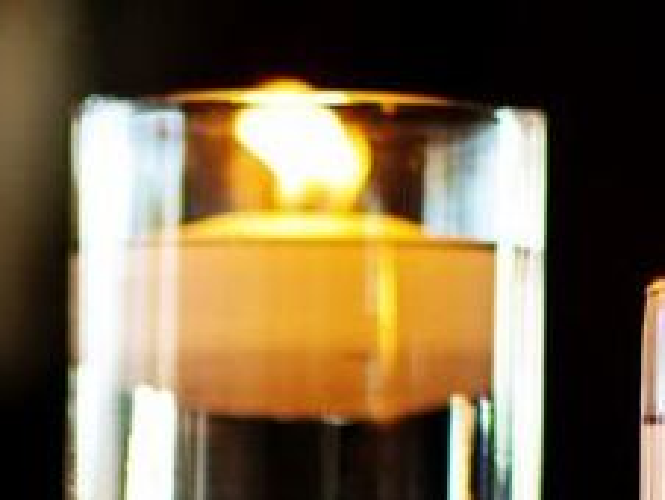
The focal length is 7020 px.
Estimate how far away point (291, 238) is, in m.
1.19
